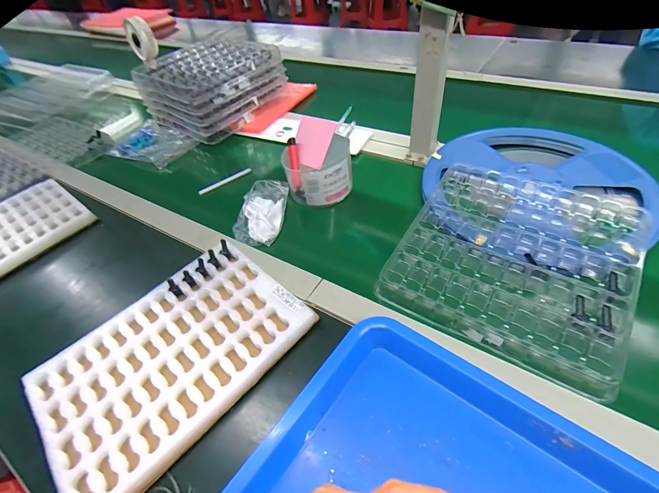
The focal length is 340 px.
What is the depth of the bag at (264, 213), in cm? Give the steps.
Edges: (274, 180), (250, 245)
Physical size ≈ 11.3 cm
Size in the image = √((274 - 250)² + (245 - 180)²) = 69 px
Distance from the camera = focal length × physical size / size in the image = 340 × 11.3 / 69 = 55.7 cm
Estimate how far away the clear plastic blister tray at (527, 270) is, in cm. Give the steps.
Edges: (384, 264), (623, 377)
Physical size ≈ 33.4 cm
Size in the image = √((623 - 384)² + (377 - 264)²) = 264 px
Distance from the camera = focal length × physical size / size in the image = 340 × 33.4 / 264 = 43.0 cm
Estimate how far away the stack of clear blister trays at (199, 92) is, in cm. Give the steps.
Edges: (131, 79), (287, 79)
Physical size ≈ 37.4 cm
Size in the image = 287 - 131 = 156 px
Distance from the camera = focal length × physical size / size in the image = 340 × 37.4 / 156 = 81.5 cm
